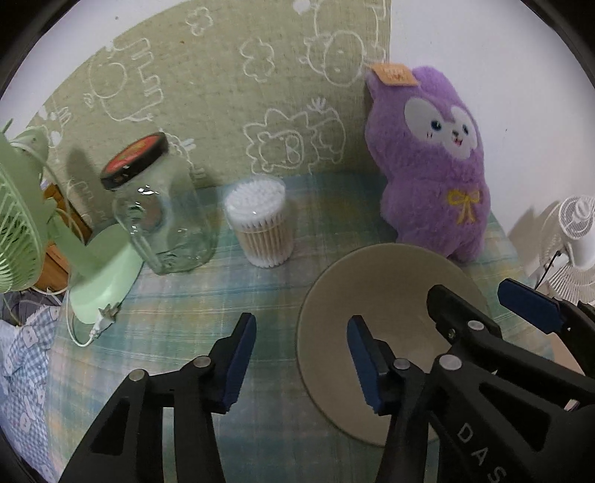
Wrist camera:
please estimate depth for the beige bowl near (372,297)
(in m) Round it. 0.15
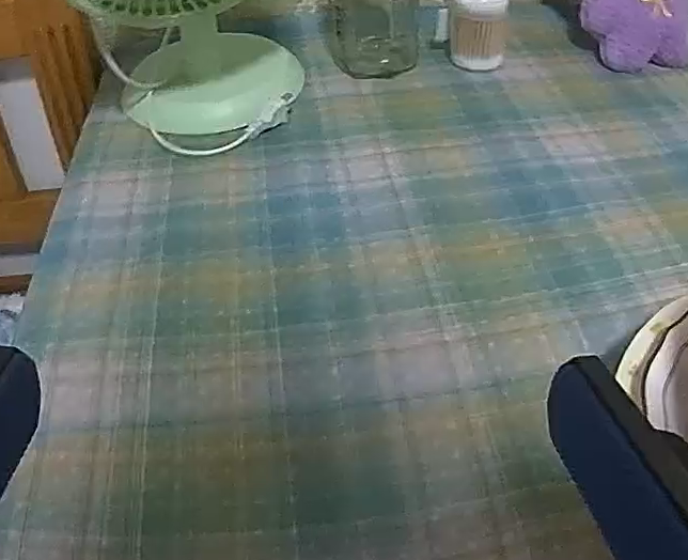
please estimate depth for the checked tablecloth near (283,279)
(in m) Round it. 0.41
